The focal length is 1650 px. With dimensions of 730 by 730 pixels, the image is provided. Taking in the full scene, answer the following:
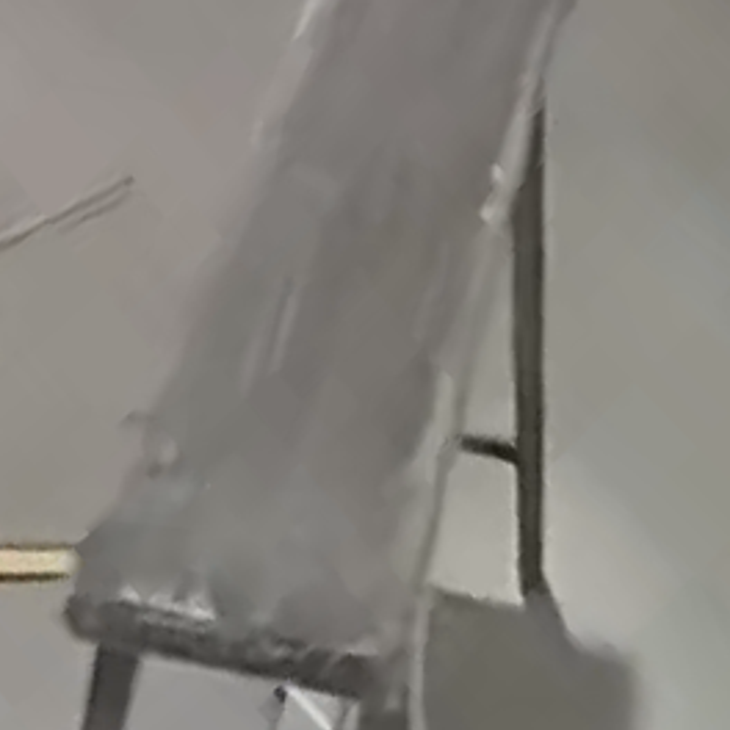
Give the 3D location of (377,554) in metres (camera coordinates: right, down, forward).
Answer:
(0.007, 0.103, 0.893)

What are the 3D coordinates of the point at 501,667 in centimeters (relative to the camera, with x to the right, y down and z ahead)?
(15.9, 35.3, 192.9)

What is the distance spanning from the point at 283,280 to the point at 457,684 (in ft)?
3.282

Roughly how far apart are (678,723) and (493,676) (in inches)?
8.46

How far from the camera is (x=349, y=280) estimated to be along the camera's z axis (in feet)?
3.515

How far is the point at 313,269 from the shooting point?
107.4 centimetres

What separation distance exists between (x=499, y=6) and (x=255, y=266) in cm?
32.9

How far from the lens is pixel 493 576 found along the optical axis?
1874mm

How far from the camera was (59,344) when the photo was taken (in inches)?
82.71

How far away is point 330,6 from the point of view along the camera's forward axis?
1.309m

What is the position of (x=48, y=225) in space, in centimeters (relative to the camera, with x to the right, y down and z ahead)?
(-45.6, -20.2, 236.9)

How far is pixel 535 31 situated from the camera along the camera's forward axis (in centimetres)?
131.7

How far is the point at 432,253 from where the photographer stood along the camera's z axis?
1080 millimetres

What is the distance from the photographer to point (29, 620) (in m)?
1.856

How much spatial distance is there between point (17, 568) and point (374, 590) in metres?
1.114

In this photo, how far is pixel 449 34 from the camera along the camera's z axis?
130.7cm

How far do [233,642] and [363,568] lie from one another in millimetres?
81
